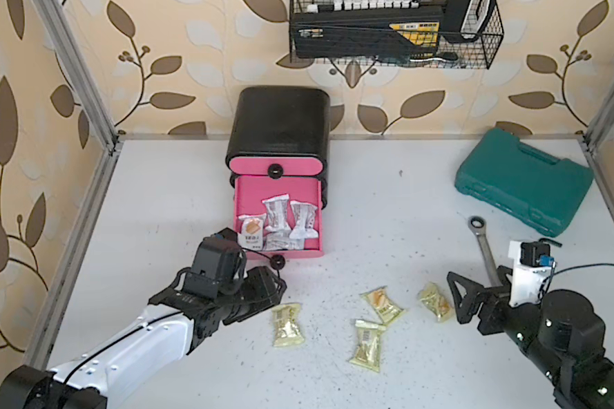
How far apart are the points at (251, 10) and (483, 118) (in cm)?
60.3
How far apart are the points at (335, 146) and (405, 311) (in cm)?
45.9
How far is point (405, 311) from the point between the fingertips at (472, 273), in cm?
18.0
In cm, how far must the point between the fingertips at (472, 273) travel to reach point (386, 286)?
21.1
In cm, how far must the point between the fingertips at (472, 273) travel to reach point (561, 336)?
21.2
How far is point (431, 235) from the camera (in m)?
1.049
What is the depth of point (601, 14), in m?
1.010
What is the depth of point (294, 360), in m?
0.892
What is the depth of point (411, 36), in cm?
84.8
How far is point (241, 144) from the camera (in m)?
1.001
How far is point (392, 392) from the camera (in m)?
0.859
